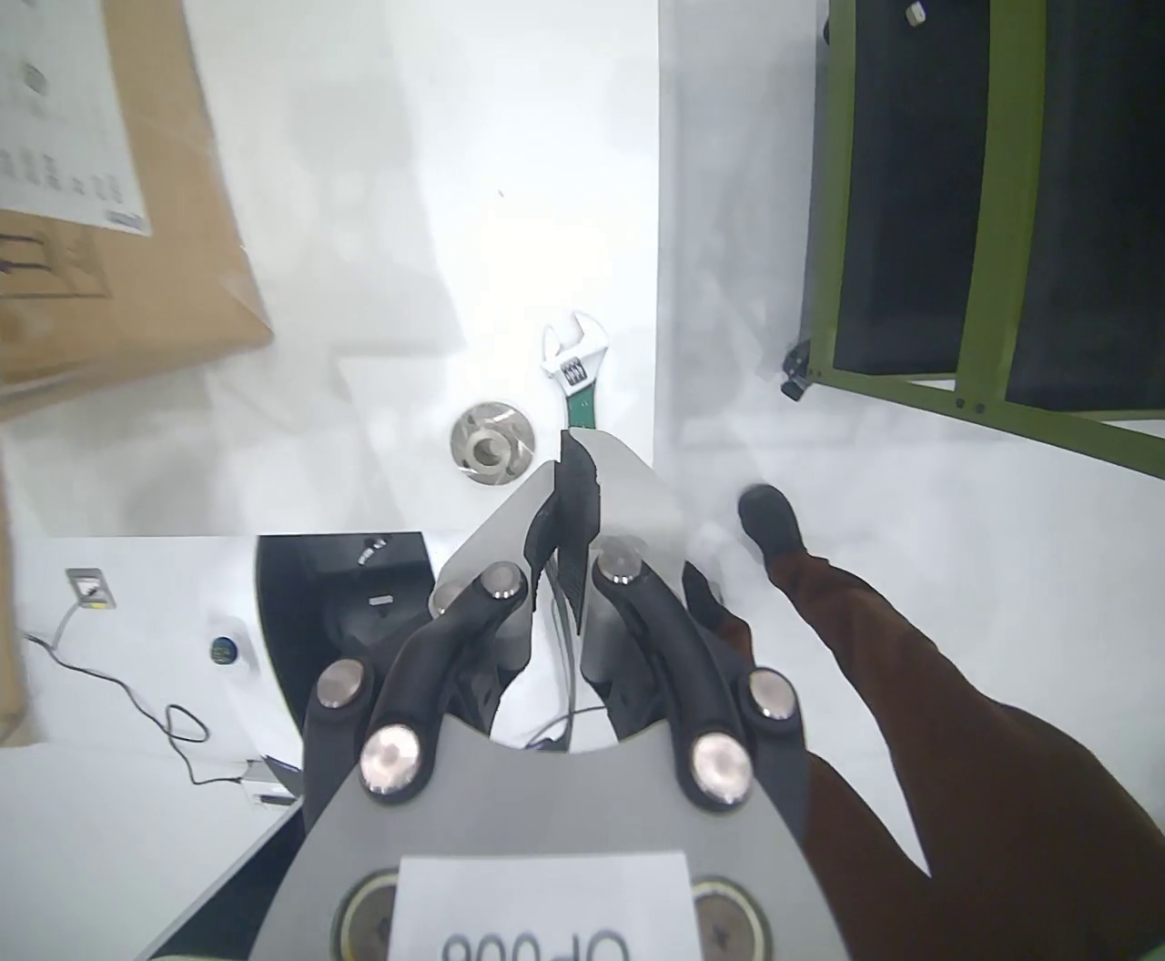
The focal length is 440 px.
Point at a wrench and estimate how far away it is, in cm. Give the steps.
Pixel: (572, 365)
Opposite edges: (541, 366), (597, 371)
Apparent size = √((597 − 541)² + (371 − 366)²) = 56 px
Physical size ≈ 3.5 cm
Distance = focal length × physical size ÷ apparent size = 440 × 3.5 ÷ 56 = 27.5 cm
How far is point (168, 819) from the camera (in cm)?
124.9
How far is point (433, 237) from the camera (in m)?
0.256
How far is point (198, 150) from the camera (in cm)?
22.2
